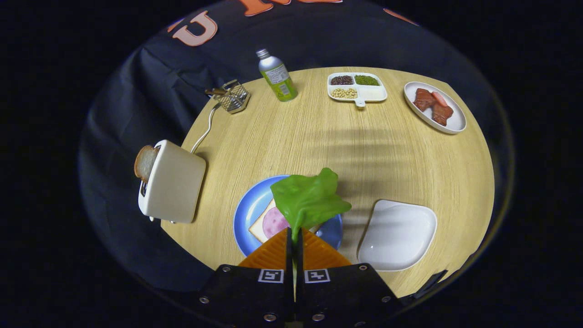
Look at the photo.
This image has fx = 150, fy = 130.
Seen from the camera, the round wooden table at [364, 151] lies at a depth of 26.8cm.
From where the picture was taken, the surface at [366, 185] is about 24.5cm away.
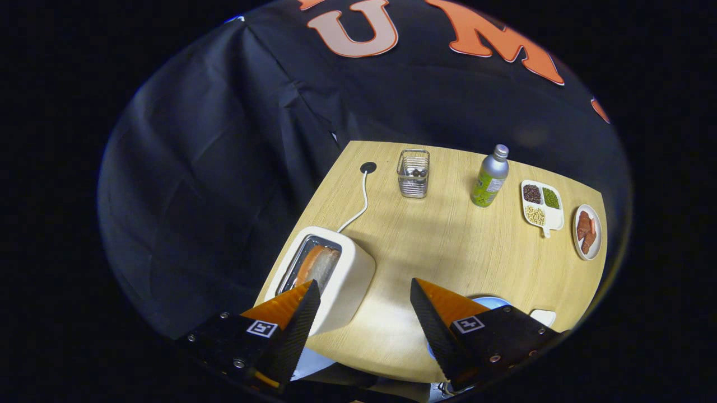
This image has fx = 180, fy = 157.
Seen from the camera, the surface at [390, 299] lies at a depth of 35.9cm.
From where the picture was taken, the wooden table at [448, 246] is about 38.7cm away.
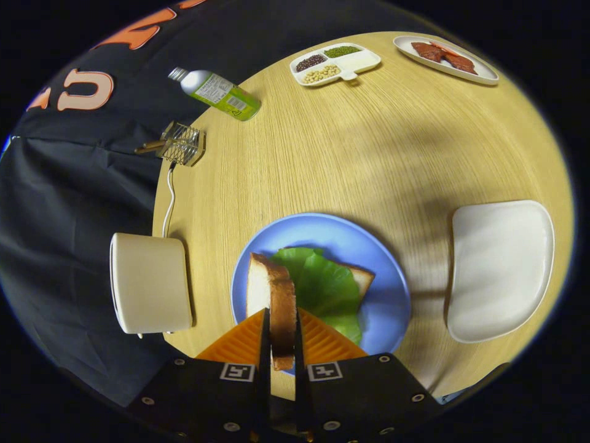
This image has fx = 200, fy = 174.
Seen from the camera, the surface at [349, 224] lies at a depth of 17.2cm.
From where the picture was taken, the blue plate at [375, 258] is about 16.9cm away.
